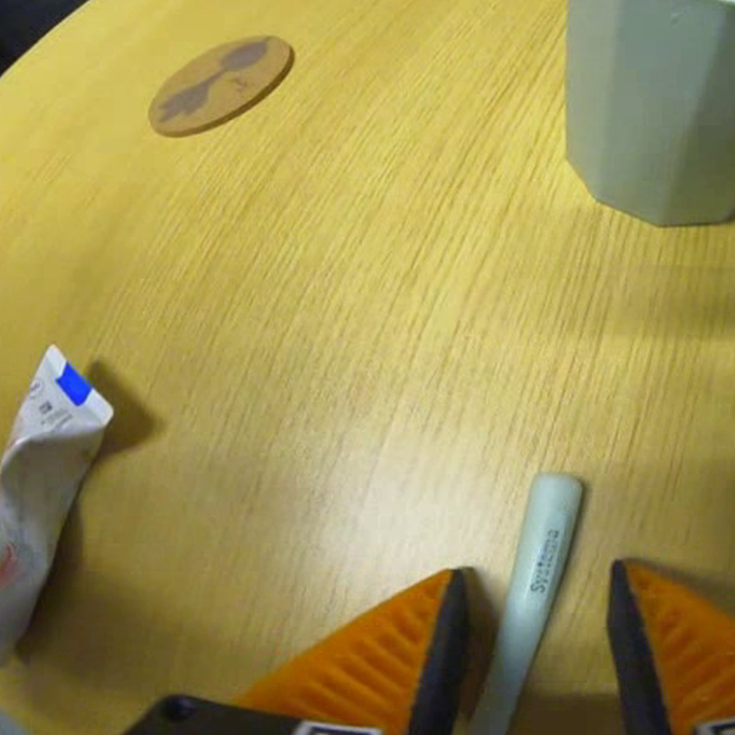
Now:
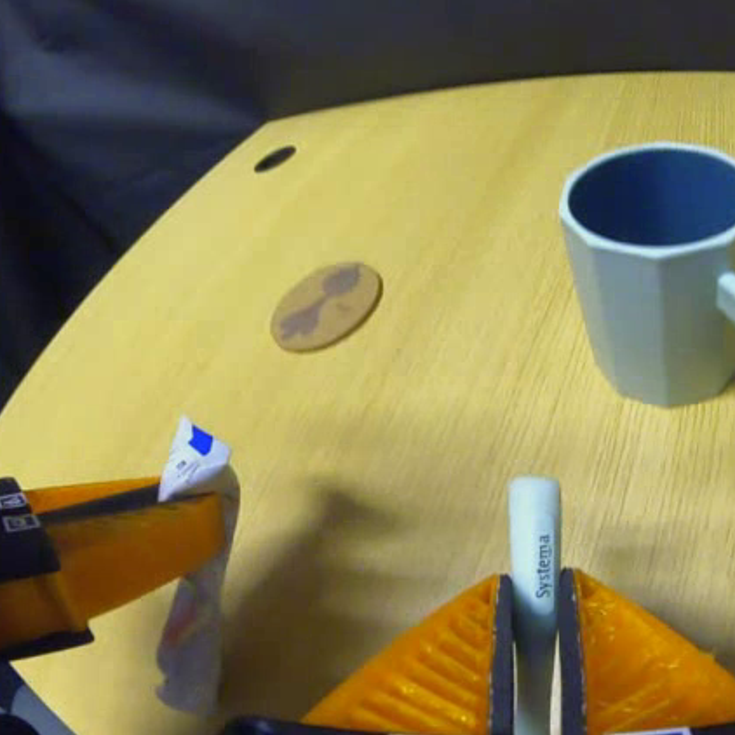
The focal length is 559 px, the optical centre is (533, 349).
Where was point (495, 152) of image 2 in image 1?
out of view
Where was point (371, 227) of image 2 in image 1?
[292, 4]
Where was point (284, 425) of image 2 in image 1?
[149, 218]
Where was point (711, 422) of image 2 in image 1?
[716, 255]
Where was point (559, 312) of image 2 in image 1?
[523, 92]
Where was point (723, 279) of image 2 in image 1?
out of view
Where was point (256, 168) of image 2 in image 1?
out of view
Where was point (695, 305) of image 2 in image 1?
out of view
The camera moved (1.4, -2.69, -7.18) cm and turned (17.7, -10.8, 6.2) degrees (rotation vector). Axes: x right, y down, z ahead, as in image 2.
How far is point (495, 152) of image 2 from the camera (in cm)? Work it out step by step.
Match in image 1: out of view, so can't triangulate
Estimated depth ≈ 46.7 cm
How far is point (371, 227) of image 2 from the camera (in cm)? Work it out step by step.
Match in image 1: (292, 4)
Lens distortion: too large to triangulate
Estimated depth ≈ 42.9 cm
